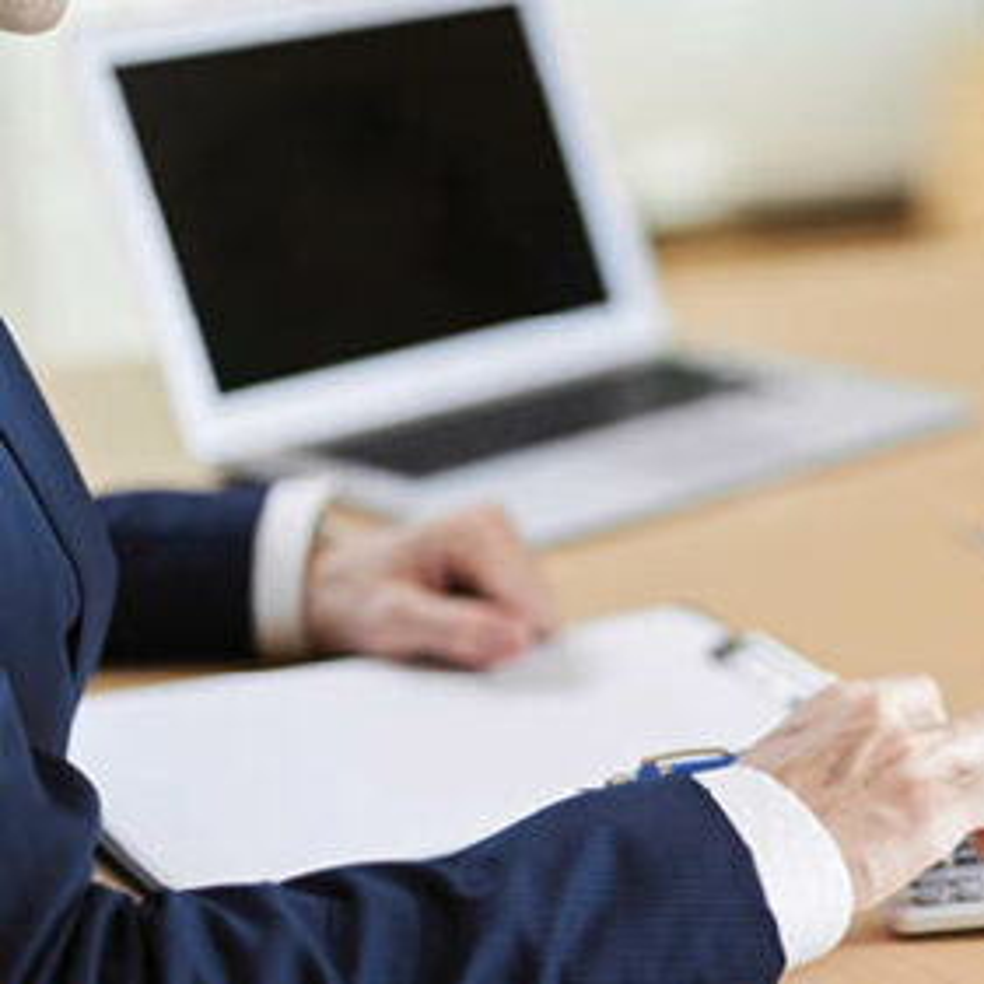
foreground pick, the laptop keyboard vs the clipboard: The clipboard.
